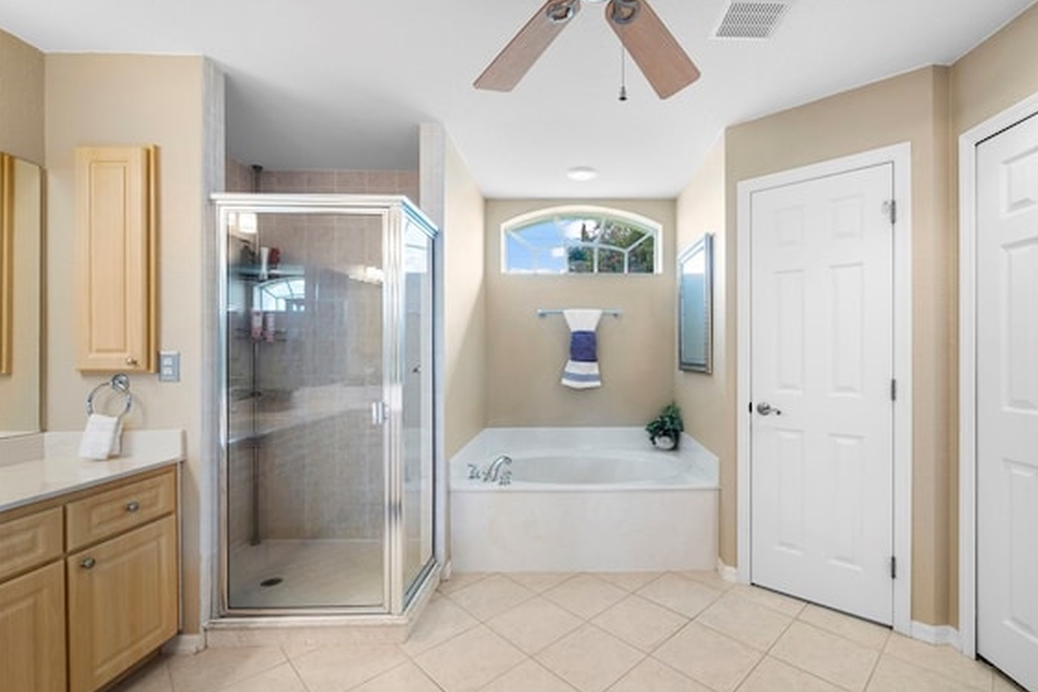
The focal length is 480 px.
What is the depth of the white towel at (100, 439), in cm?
188.7
